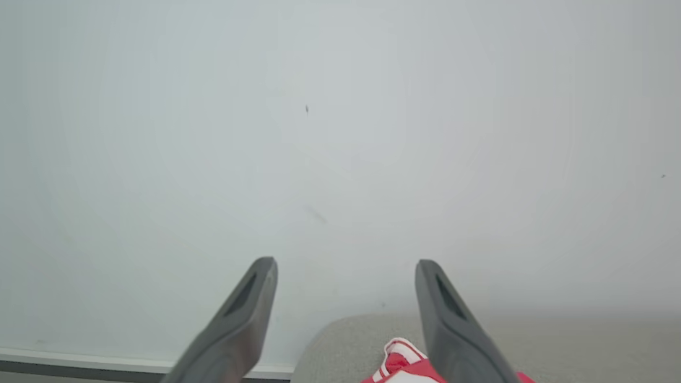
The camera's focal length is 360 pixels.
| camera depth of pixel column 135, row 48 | 49.1 cm |
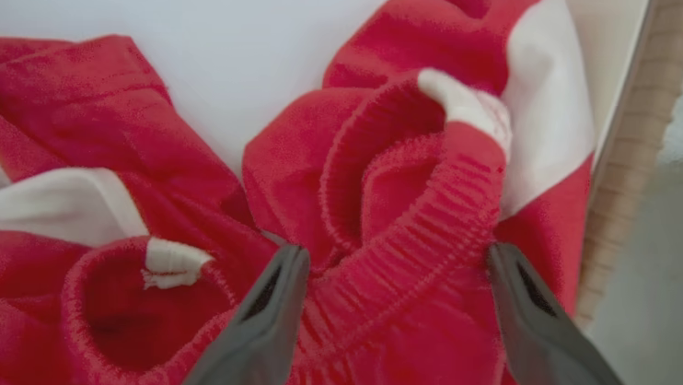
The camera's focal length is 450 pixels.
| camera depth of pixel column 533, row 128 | 10.3 cm |
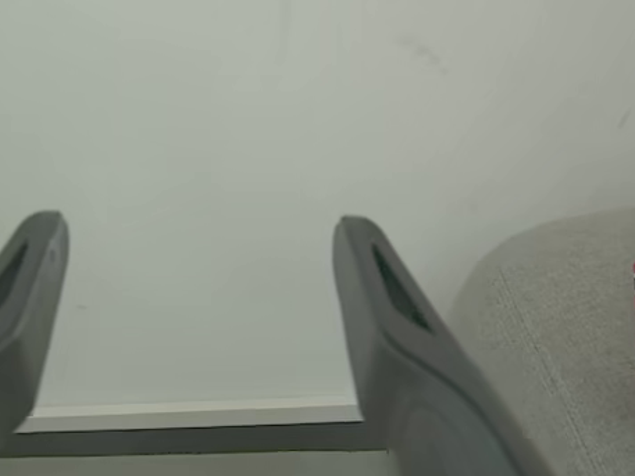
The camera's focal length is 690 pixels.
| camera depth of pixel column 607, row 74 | 57.5 cm |
